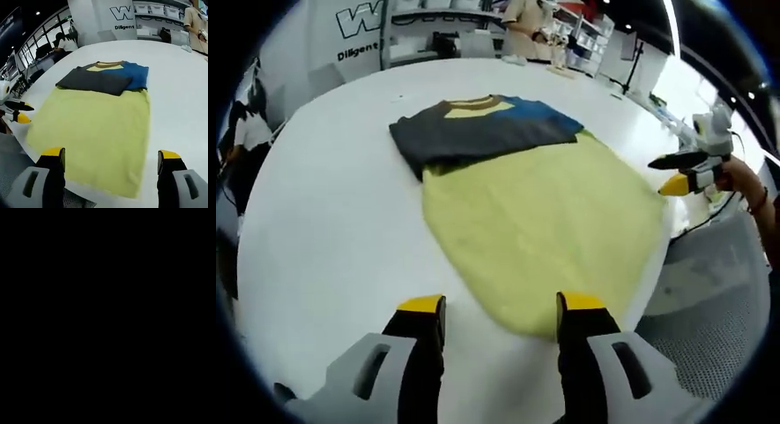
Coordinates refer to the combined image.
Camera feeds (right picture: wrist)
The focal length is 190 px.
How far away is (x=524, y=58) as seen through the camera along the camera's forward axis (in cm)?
81.1

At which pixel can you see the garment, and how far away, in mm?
[533,203], 200 mm

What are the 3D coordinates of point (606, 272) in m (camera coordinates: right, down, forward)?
(0.106, 0.062, 0.163)

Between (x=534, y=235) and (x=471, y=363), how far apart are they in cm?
12.6

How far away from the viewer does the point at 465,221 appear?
0.172 meters

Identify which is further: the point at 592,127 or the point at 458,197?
the point at 592,127

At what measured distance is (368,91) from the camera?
38.0 cm

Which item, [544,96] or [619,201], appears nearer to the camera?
[619,201]

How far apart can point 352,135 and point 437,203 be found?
0.808 feet

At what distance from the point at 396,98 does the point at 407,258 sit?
406 mm

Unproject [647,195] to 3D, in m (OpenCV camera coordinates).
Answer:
(0.261, -0.029, 0.262)

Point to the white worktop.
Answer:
(331, 221)

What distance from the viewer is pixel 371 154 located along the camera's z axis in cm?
21.0

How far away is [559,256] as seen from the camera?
167mm

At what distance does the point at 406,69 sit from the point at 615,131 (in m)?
0.856

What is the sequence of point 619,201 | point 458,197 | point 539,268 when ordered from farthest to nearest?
point 619,201 → point 458,197 → point 539,268

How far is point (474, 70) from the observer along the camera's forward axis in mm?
576

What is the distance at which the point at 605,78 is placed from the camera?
1398 mm

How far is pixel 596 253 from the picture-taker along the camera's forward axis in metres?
0.175
